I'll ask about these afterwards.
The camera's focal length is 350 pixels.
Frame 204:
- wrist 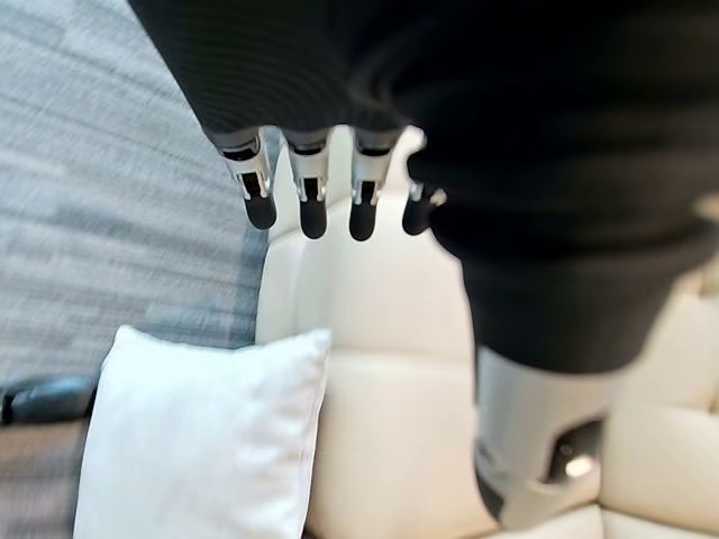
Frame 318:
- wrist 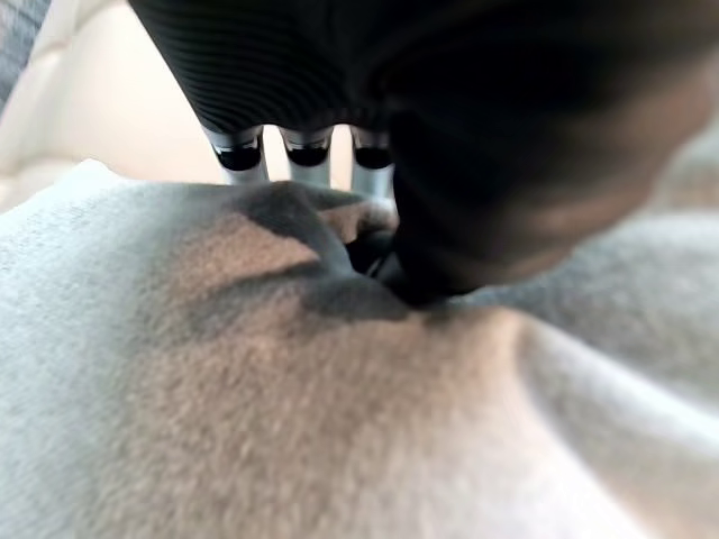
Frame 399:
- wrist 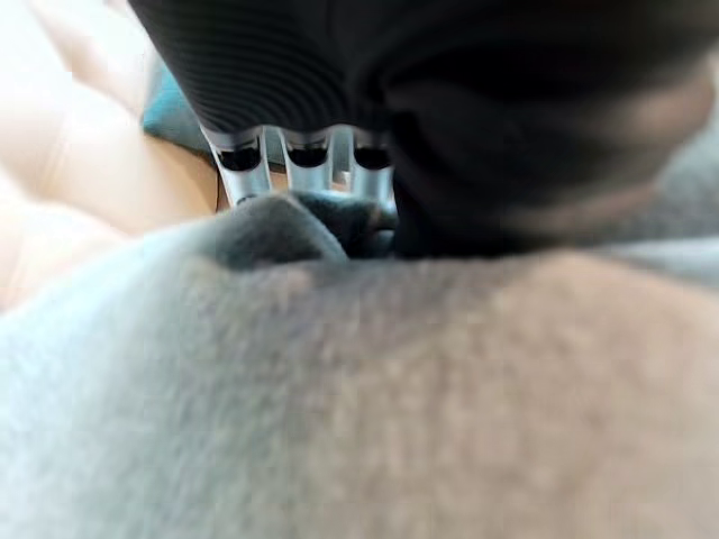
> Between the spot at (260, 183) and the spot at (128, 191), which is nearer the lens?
spot at (260, 183)
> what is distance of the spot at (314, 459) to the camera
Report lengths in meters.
0.055
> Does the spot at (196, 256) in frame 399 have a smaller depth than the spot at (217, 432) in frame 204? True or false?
True
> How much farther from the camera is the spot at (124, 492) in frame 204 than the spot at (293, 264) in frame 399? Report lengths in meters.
0.349
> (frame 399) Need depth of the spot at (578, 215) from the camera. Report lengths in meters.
0.057
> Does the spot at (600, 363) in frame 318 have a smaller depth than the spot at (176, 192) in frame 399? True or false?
True
